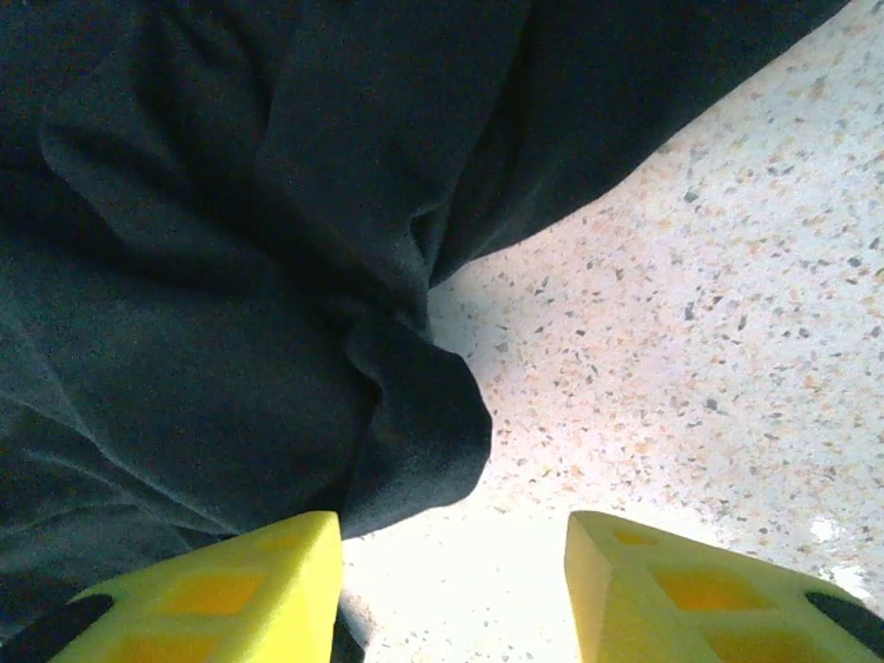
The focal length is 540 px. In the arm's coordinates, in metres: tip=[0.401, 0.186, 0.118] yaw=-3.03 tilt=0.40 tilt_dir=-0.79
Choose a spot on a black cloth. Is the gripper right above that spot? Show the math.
Black cloth: at (207, 276)
Going straight down, the gripper lands at: (525, 391)
Error right in the picture ≈ -0.090 m
Error up in the picture ≈ 0.043 m
Picture right, in the arm's axes = (cos(yaw), sin(yaw)) = (cos(-3.03), sin(-3.03)) = (-0.994, -0.111)
Picture up, in the arm's axes = (-sin(yaw), cos(yaw)) = (0.111, -0.994)
Move = error right × picture right + error up × picture up = -0.090 × (-0.994, -0.111) + 0.043 × (0.111, -0.994) = (0.094, -0.033) m
New position = tip + move = (0.401, 0.186) + (0.094, -0.033) = (0.495, 0.153) m
Distance to move = √(0.094² + (-0.033)²) = 0.100 m
Lined up (within 0.02 m)? 0.100 ≥ 0.02, so no
